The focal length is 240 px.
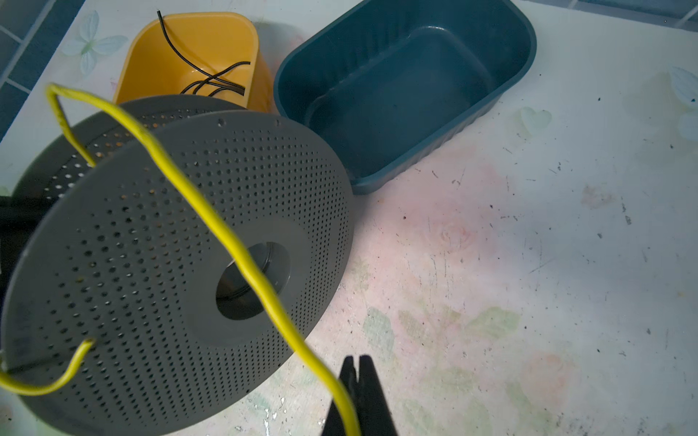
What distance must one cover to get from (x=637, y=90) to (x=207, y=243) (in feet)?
1.470

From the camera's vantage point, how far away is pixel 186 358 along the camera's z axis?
14.2 cm

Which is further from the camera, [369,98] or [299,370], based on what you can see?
[369,98]

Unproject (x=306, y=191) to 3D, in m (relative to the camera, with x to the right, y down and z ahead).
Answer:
(-0.033, -0.023, 0.167)

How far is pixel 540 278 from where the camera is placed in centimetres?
25.2

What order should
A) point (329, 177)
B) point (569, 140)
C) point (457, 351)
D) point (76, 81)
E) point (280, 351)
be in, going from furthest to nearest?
point (76, 81), point (569, 140), point (457, 351), point (280, 351), point (329, 177)

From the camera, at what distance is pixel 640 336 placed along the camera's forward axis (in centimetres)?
23.3

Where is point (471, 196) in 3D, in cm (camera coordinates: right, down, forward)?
(13.0, -3.3, 27.6)

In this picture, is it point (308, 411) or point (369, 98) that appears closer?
point (308, 411)

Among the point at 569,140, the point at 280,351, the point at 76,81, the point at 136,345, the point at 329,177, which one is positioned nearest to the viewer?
the point at 136,345

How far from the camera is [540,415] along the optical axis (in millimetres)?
231

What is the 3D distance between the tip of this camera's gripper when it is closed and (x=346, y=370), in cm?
0.8

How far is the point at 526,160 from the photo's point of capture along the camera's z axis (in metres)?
0.276

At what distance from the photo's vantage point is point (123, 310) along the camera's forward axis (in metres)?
0.107

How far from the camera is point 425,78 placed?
0.306 metres

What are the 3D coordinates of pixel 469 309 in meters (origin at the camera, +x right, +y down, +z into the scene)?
(0.118, 0.078, 0.255)

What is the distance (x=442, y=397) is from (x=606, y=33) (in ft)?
1.422

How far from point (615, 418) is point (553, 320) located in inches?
3.56

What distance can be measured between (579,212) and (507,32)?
19.6cm

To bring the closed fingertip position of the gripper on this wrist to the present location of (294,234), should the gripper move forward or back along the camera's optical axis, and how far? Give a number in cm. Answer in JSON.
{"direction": "forward", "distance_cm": 8.0}

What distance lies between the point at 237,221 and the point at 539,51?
0.386 m

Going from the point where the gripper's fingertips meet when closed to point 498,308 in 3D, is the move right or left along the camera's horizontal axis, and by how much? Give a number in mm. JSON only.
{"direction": "right", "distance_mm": 148}

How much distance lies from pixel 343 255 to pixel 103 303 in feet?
0.506

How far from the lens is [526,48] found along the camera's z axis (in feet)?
0.812

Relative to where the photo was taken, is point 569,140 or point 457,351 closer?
point 457,351

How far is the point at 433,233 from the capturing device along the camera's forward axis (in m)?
0.273

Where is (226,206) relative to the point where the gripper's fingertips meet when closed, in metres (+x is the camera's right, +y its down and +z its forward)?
(-0.066, -0.061, 0.033)
